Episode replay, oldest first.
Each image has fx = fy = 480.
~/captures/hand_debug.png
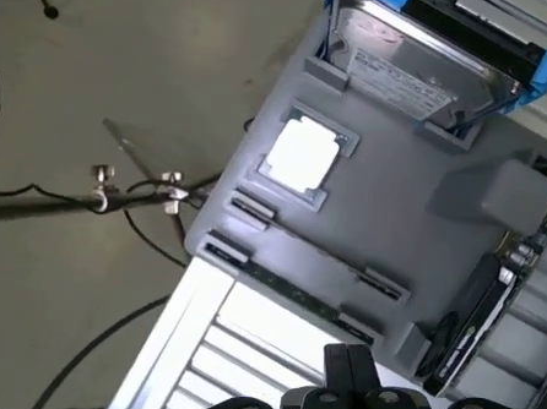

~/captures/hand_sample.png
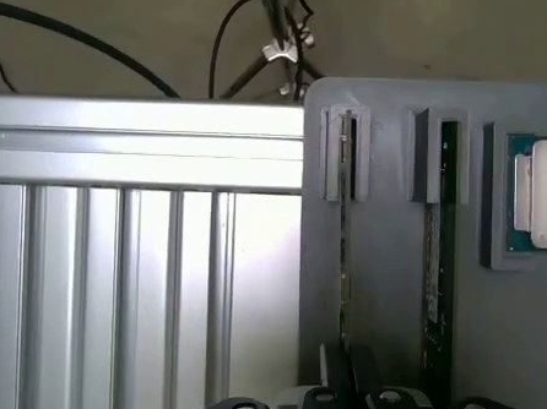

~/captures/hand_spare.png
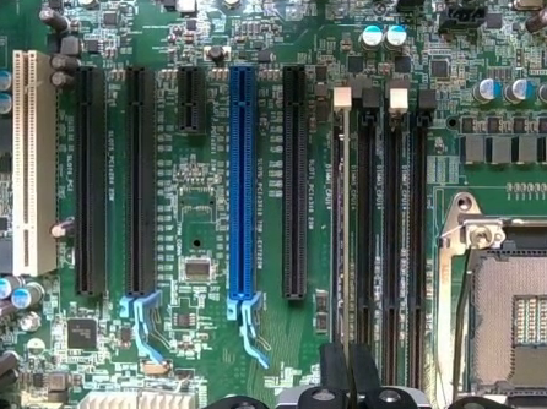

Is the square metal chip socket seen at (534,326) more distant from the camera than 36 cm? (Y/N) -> N
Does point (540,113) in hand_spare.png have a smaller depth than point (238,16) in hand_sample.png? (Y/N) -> Y
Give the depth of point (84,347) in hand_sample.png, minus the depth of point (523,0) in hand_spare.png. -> 3.3 cm
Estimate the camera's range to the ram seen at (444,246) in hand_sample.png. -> ~17.6 cm
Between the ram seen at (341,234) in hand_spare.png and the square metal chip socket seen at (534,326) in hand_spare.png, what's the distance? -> ~8.6 cm
